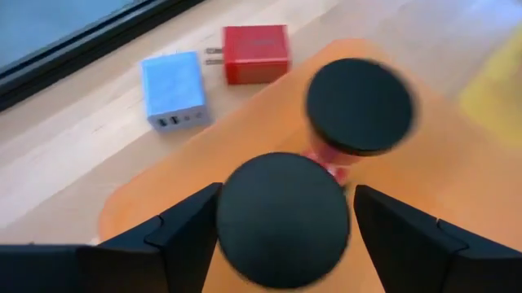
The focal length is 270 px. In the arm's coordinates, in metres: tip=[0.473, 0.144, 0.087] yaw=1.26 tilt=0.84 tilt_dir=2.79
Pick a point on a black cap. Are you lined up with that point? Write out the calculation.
Black cap: at (283, 216)
Going straight down, the gripper lands at: (287, 195)
Gap right in the picture ≈ -0.005 m
Gap up in the picture ≈ -0.014 m
Picture right, in the arm's axes = (cos(yaw), sin(yaw)) = (cos(1.26), sin(1.26)) = (0.306, 0.952)
Picture up, in the arm's axes = (-sin(yaw), cos(yaw)) = (-0.952, 0.306)
Move = gap right × picture right + gap up × picture up = -0.005 × (0.306, 0.952) + (-0.014) × (-0.952, 0.306) = (0.012, -0.009) m
Target = tip + move = (0.473, 0.144) + (0.012, -0.009) = (0.485, 0.135) m
Length of the move = √(0.012² + (-0.009)²) = 0.015 m
Lined up (within 0.02 m)? 0.015 < 0.02, so yes
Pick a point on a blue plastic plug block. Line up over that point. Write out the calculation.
Blue plastic plug block: at (173, 78)
Going straight down, the gripper lands at: (287, 195)
Gap right in the picture ≈ -0.078 m
Gap up in the picture ≈ 0.111 m
Picture right, in the arm's axes = (cos(yaw), sin(yaw)) = (cos(1.26), sin(1.26)) = (0.306, 0.952)
Picture up, in the arm's axes = (-sin(yaw), cos(yaw)) = (-0.952, 0.306)
Move = gap right × picture right + gap up × picture up = -0.078 × (0.306, 0.952) + 0.111 × (-0.952, 0.306) = (-0.130, -0.040) m
Target = tip + move = (0.473, 0.144) + (-0.130, -0.040) = (0.343, 0.104) m
Length of the move = √((-0.130)² + (-0.040)²) = 0.136 m
Already lined up (within 0.02 m)? 0.136 ≥ 0.02, so no
